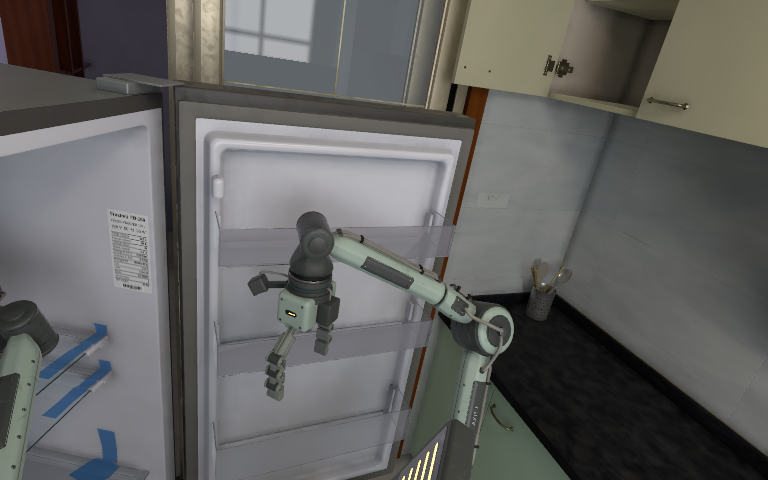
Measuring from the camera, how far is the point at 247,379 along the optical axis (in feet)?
3.046

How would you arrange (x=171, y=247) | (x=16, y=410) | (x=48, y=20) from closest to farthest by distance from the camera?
(x=16, y=410) < (x=48, y=20) < (x=171, y=247)

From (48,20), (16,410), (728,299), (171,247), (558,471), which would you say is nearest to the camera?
(16,410)

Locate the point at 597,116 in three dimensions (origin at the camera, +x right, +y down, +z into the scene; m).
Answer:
(0.802, -0.464, 1.658)

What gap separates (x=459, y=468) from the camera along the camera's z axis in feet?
1.436

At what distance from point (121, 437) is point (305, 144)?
0.716m

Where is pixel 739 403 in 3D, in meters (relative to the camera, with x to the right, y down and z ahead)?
(1.046, 0.481, 1.299)

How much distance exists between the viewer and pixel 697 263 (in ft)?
4.613

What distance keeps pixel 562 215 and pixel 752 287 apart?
2.222 ft

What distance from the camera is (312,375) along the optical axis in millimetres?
996

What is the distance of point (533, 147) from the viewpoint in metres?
1.614

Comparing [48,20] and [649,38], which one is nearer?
[649,38]

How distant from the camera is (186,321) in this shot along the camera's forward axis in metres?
0.805

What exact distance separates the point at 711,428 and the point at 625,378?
266 mm

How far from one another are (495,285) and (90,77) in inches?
127.08

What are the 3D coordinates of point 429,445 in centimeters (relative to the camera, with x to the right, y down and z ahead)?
(5.2, 23.5, 50.5)

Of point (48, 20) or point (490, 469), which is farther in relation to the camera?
point (48, 20)

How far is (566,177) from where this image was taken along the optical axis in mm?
1732

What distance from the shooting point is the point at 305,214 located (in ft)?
2.067

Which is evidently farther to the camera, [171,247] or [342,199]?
[171,247]

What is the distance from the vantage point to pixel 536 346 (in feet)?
5.382

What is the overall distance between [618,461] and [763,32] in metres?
1.077

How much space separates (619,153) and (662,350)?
72.4 centimetres
